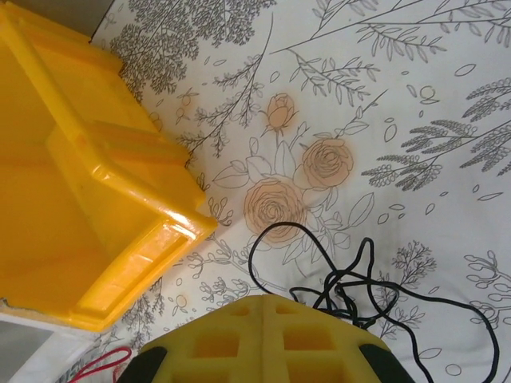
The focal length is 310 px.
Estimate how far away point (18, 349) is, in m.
0.26
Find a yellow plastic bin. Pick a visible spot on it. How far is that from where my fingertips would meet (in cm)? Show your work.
Where the fingertips would meet: pixel (261, 310), depth: about 9.3 cm
Yellow plastic bin: pixel (100, 195), depth: about 24.1 cm
Ahead = object depth - fingertip depth = 24.1 - 9.3 = 14.8 cm
Right of the fingertips: about -12.4 cm
Down from the fingertips: about -3.2 cm
Straight-line distance = sqrt(ahead^2 + right^2 + down^2) = sqrt(14.8^2 + (-12.4)^2 + (-3.2)^2) = 19.6 cm
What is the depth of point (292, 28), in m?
0.17
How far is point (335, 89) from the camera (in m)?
0.16
